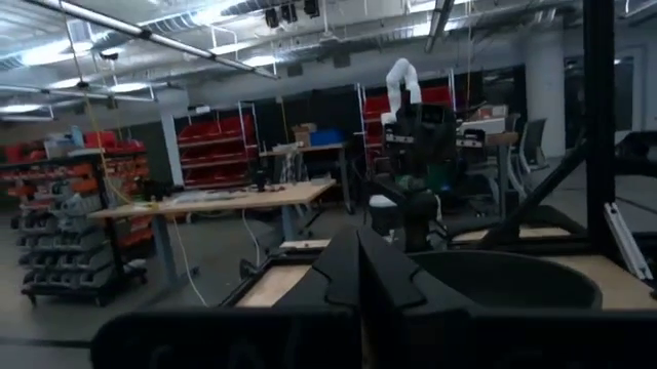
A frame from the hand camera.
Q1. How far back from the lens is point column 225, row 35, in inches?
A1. 188in.

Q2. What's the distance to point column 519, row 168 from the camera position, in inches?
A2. 143in.

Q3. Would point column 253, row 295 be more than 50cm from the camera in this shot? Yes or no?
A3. Yes.

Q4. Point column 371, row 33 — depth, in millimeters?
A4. 4903mm.

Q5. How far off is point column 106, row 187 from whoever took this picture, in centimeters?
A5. 298cm.

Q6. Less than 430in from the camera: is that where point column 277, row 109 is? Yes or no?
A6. Yes.

